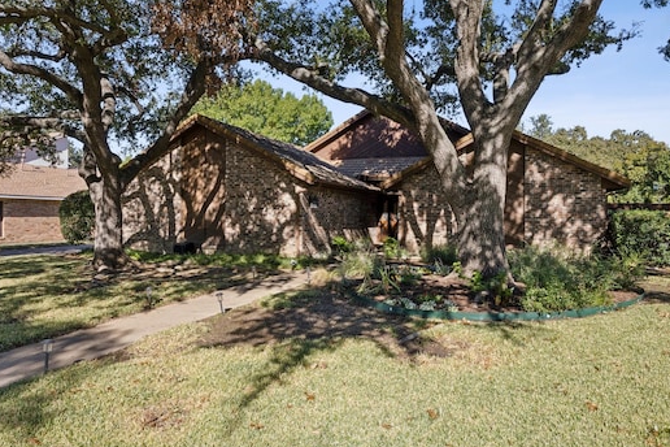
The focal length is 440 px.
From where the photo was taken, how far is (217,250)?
16.2 m

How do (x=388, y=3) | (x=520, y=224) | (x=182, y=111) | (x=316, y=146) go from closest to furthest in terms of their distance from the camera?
(x=388, y=3)
(x=182, y=111)
(x=520, y=224)
(x=316, y=146)

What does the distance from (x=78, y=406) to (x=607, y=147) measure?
59.1m

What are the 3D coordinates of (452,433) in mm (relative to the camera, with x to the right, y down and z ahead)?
(960, 1706, 3564)

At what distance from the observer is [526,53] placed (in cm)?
925

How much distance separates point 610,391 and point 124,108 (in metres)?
17.2

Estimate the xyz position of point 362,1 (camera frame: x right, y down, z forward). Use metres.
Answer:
(0.54, -4.24, 8.36)

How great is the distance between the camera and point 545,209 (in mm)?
15551

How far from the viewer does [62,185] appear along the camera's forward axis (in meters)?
28.0

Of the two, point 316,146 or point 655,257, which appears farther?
point 316,146

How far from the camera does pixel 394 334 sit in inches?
251

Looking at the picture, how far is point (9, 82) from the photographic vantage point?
1464cm

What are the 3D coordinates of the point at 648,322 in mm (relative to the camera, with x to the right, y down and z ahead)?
(4895, 1547, 6731)

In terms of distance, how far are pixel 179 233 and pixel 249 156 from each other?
4.25m

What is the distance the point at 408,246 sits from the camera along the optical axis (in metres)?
17.4

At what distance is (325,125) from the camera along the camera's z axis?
43.6 meters

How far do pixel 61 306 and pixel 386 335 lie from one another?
635 cm

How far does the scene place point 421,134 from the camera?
32.5 ft

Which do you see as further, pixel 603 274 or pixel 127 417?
pixel 603 274

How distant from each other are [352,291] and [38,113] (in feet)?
46.2

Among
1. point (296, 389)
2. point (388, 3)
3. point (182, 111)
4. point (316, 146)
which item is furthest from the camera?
point (316, 146)

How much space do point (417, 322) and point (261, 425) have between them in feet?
12.5

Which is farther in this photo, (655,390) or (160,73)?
(160,73)
